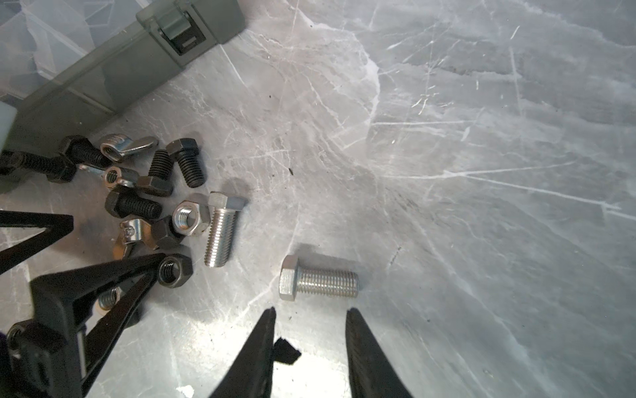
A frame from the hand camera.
### Which side edge, right or left, could the hex bolt at pixel x=182, y=150 reach with the shorter sideways trip?
left

### Along the image's horizontal, which way should someone push the silver bolt at pixel x=332, y=282 to move it toward the black nut at pixel x=175, y=268, right or left?
left

### Discarding the one that sits lower in the picture, which of the hex bolt at pixel x=182, y=150 or the black nut at pixel x=175, y=268 is kept?
the hex bolt

### If the silver bolt at pixel x=332, y=282 tows the hex bolt at pixel x=182, y=150 behind it, which way is the pair heading in the image, left or right?
right

### If the gripper visits the black nut at pixel x=175, y=268 and then comes home, is the outward part of the trip rightward as seen from the wrist camera?
no

### In top-left-origin pixel coordinates, would checking whether the y of the silver bolt at pixel x=332, y=282 is below the y of the hex bolt at pixel x=182, y=150 numerically return true?
no

